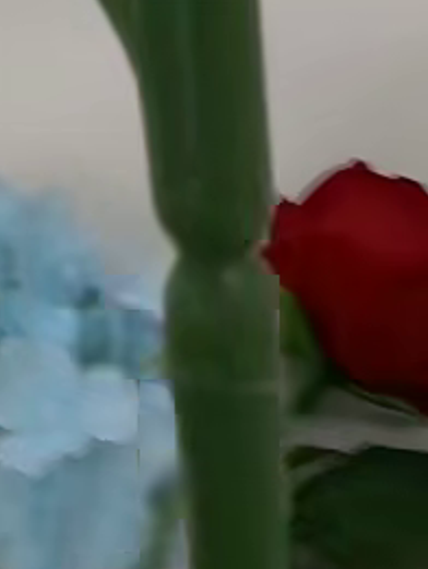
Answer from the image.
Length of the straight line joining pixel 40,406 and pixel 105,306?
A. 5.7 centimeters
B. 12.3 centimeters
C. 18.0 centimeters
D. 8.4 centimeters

A

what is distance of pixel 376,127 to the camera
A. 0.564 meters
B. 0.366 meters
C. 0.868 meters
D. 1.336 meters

B

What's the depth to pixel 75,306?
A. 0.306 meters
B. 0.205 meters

A

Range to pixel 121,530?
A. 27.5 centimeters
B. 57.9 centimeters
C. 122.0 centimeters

A

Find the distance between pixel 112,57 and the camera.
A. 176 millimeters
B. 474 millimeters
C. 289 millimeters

B

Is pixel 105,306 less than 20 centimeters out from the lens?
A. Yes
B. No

B

